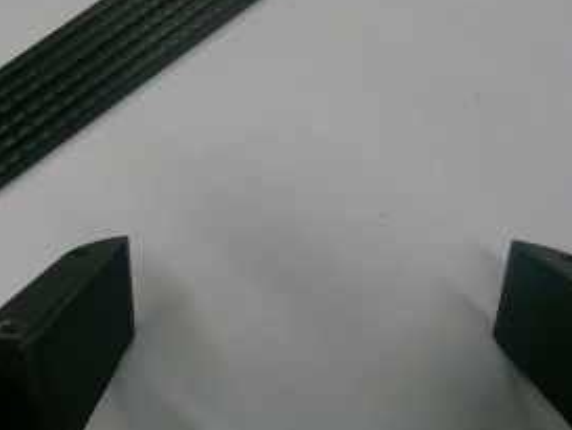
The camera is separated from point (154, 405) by 9.3 centimetres.
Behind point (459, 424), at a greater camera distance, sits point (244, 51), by 5.1 centimetres.
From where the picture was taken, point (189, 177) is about 12.1 centimetres away.
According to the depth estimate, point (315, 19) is 15.3 centimetres from the camera.
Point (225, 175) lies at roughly 12.1 centimetres from the camera.
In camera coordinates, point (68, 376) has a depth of 6.3 centimetres.
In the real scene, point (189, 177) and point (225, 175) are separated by 0.9 centimetres, point to point.
